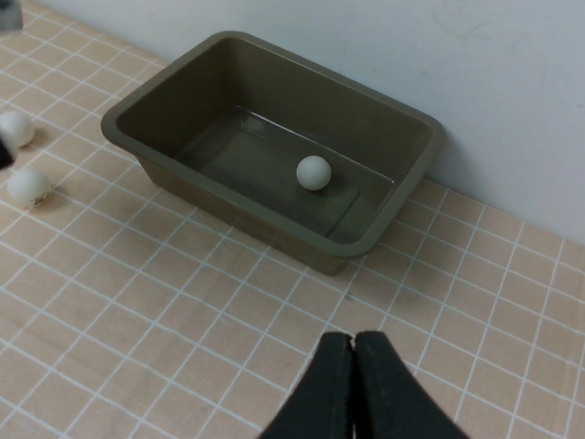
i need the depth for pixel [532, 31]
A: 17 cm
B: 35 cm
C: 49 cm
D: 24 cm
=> C
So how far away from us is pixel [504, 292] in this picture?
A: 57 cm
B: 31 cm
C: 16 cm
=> A
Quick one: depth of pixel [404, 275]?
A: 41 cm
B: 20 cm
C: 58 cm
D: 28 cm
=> C
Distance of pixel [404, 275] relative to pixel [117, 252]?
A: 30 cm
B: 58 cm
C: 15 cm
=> A
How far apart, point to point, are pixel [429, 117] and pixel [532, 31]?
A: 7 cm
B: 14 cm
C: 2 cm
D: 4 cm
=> B
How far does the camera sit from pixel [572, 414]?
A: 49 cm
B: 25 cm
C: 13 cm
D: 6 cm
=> A
